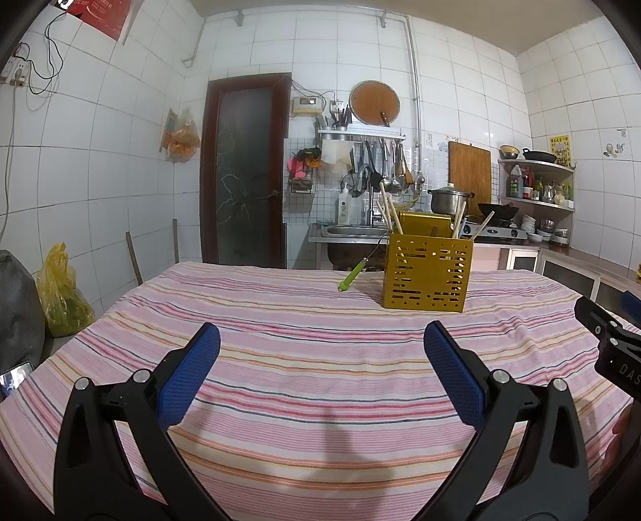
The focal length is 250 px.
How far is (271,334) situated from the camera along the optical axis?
12.44 inches

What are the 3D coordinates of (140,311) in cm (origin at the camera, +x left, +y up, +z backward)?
(28.8, -8.9, -31.3)

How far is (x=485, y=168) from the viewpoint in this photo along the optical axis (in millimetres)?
1601

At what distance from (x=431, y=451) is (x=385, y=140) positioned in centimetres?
173.2

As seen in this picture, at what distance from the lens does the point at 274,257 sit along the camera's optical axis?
1.77 meters

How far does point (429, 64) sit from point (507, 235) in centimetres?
147.6

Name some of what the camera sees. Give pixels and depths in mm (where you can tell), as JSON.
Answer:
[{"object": "yellow utensil holder", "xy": [426, 276], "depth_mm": 390}, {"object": "chopsticks", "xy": [387, 210]}]

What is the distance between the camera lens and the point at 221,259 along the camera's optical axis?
5.845 feet

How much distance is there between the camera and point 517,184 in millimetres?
1466

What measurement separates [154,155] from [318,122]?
115.8cm

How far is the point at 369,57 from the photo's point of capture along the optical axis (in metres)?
1.42

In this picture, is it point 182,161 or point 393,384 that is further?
point 182,161

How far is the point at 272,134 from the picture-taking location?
1.56m

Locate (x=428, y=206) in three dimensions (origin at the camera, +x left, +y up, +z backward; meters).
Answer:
(-0.778, 0.352, -1.652)

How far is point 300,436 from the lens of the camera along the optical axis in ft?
0.53

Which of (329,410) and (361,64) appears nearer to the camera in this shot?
(329,410)

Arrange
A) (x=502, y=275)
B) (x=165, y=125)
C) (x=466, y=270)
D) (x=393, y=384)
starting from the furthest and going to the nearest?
(x=165, y=125)
(x=502, y=275)
(x=466, y=270)
(x=393, y=384)

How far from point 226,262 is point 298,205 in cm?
69.7
